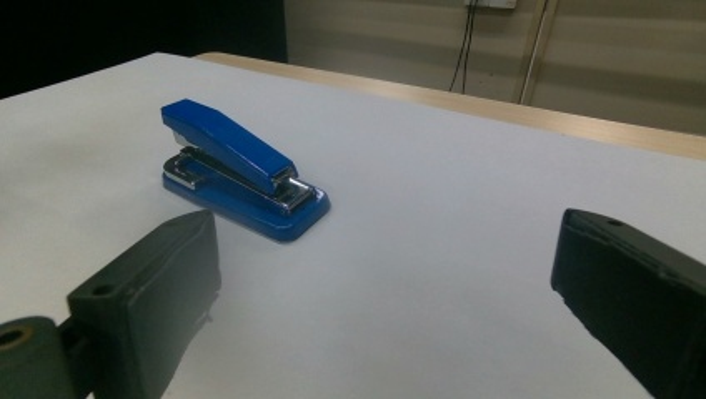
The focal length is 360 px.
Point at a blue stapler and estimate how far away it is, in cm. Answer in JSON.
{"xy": [228, 172], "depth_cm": 24.8}
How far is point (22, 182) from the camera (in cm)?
28.9
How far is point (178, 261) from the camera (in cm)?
7.2
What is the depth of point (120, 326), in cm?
5.7
